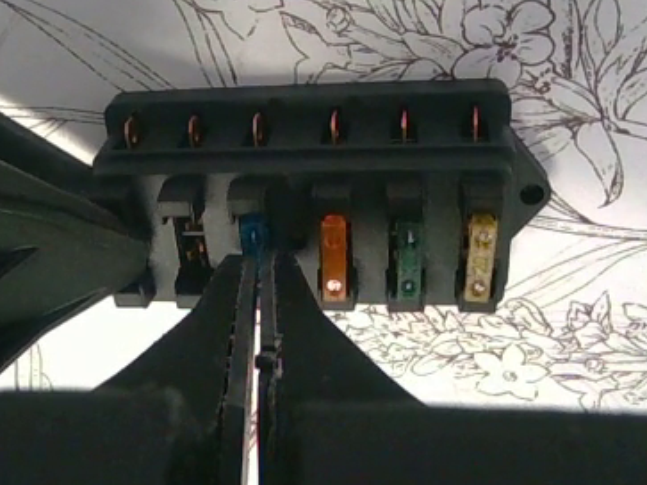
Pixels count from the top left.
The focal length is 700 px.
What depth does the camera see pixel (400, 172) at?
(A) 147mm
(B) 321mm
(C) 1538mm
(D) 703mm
A
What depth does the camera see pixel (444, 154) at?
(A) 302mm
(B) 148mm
B
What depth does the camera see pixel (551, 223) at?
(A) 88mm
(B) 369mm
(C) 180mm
C
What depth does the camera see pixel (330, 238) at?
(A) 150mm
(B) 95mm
A
